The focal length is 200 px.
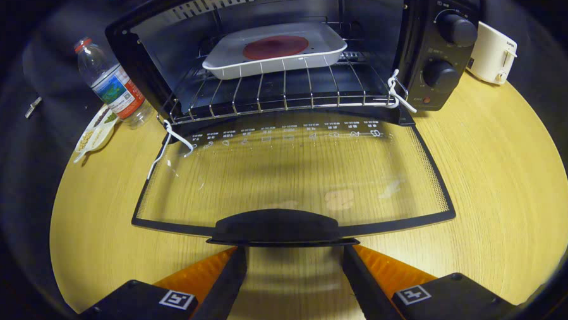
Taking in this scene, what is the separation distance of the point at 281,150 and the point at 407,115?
5.45 inches

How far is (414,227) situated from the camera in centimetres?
14.3

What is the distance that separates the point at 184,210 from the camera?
177 millimetres

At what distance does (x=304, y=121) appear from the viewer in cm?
21.6

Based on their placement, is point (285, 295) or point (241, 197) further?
point (241, 197)

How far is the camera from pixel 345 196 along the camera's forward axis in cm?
17.0

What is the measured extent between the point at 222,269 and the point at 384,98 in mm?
218

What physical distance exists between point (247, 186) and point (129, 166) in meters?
0.189

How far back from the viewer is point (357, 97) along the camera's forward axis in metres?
0.183

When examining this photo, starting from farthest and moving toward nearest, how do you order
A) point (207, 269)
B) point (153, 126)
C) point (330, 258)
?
1. point (153, 126)
2. point (330, 258)
3. point (207, 269)

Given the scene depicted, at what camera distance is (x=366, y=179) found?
0.175 m

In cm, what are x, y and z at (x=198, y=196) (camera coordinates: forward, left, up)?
(18.3, 8.3, -4.0)

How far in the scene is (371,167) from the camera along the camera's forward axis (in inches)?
7.11

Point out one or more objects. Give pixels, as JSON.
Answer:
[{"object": "door handle", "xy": [279, 227]}, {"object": "counter", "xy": [503, 182]}]

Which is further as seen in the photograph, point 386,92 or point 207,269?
point 386,92

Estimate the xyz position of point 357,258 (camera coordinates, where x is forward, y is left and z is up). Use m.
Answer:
(0.112, -0.048, -0.075)

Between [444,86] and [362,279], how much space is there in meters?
0.207

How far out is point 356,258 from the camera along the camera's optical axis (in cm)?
11.2
